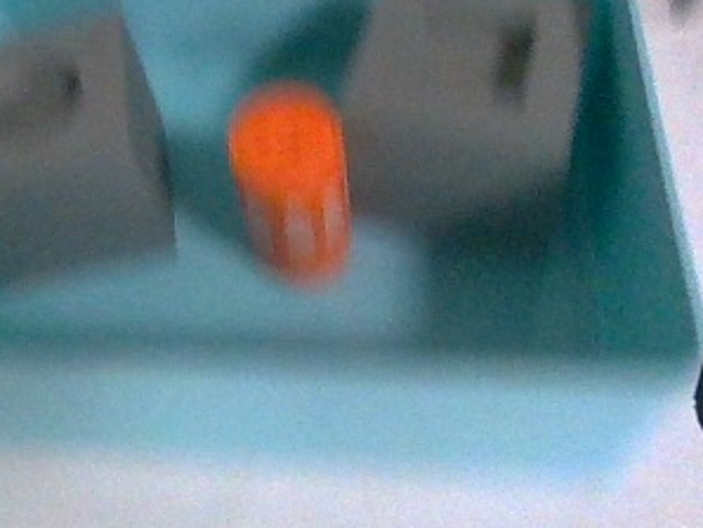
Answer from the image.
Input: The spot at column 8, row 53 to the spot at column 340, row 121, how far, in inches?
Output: 6.2in.
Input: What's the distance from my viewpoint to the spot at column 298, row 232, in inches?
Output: 15.1in.
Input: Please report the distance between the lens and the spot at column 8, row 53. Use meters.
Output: 0.401m.
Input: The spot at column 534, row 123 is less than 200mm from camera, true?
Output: No.
